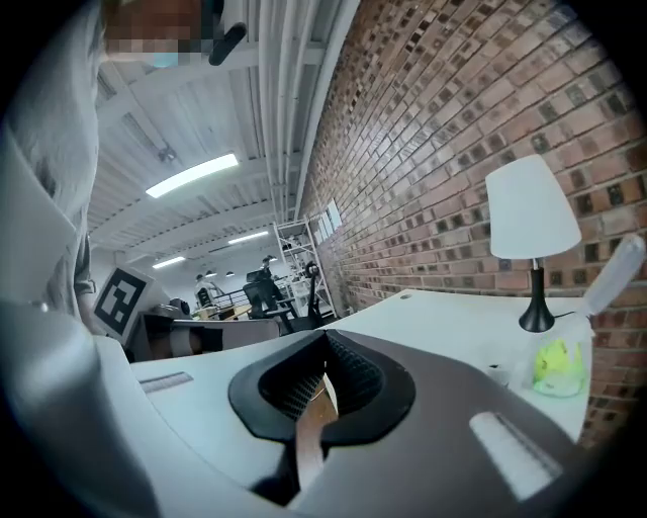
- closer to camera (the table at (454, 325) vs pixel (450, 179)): The table at (454, 325)
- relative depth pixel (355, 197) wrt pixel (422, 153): 61.1 centimeters
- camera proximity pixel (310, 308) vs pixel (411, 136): Pixel (411, 136)
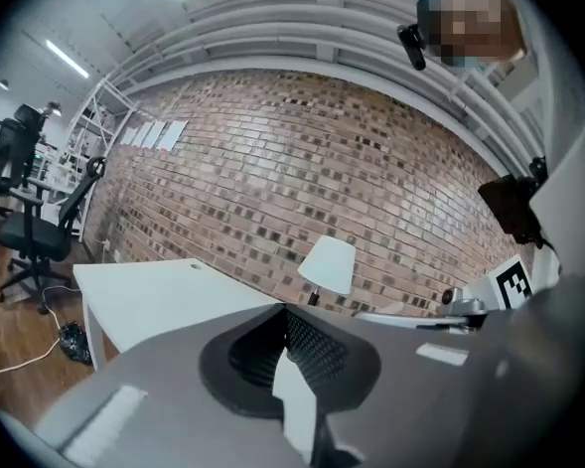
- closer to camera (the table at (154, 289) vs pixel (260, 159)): The table at (154, 289)
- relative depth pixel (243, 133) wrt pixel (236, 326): 75.9 centimeters
